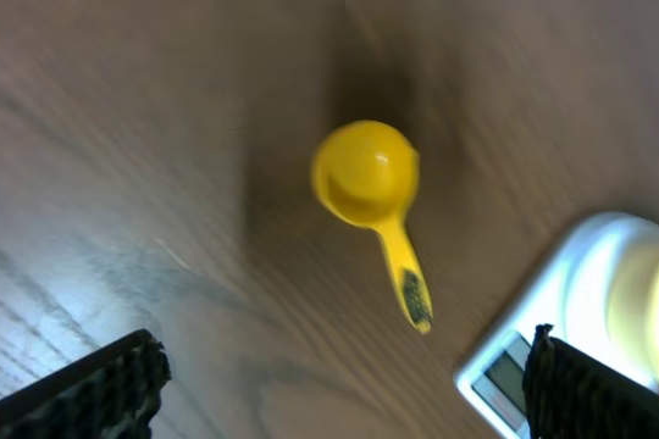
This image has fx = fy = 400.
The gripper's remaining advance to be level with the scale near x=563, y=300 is 178 millimetres.
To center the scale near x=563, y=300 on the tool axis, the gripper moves 167 millimetres to the right and 119 millimetres down.
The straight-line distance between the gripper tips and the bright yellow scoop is 181 millimetres.
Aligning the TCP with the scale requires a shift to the right.
